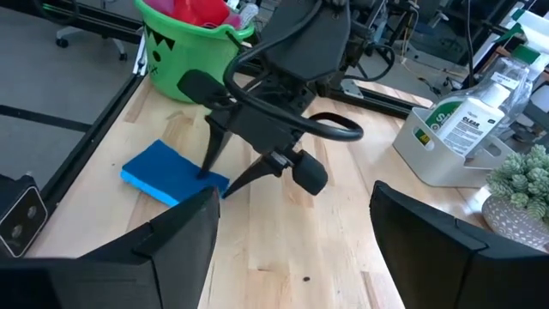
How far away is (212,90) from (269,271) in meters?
0.195

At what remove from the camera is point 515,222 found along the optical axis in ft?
1.351

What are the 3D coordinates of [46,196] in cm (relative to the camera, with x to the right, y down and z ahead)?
(-21.6, 4.2, 26.3)

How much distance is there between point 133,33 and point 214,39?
0.270m

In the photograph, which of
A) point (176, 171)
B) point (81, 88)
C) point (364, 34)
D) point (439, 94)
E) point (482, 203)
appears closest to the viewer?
point (364, 34)

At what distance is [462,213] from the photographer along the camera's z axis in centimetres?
46.8

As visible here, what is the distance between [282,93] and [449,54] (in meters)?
6.065

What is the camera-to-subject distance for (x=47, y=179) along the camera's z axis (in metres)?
0.277

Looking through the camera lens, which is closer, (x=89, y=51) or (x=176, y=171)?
(x=176, y=171)

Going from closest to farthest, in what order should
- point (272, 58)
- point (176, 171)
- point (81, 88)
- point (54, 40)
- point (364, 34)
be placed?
1. point (272, 58)
2. point (364, 34)
3. point (176, 171)
4. point (81, 88)
5. point (54, 40)

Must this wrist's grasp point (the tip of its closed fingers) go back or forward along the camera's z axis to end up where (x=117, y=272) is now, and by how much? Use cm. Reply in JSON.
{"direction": "back", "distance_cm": 6.2}

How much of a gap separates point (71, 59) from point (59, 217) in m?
2.183

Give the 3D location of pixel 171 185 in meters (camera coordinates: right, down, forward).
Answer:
(-0.111, 0.036, 0.305)

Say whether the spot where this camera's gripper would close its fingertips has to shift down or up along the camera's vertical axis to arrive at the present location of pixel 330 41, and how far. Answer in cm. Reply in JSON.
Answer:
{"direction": "up", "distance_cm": 10.0}

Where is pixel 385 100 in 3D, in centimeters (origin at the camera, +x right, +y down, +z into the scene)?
(28.5, -13.1, 70.6)

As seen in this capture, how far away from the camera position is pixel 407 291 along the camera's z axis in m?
0.082

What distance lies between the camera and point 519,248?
6.0 centimetres

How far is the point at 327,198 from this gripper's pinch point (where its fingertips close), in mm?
292

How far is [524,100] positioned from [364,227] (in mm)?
377

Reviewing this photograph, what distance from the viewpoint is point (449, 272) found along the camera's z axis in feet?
0.212

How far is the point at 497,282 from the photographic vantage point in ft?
0.172

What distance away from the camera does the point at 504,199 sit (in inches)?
16.73

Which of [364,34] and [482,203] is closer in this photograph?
[364,34]

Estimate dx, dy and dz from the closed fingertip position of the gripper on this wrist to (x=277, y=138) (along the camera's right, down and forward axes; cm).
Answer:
(-0.7, -3.0, 13.3)

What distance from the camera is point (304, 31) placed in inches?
8.18

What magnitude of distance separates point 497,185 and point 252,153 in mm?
373

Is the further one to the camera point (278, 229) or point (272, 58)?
point (278, 229)
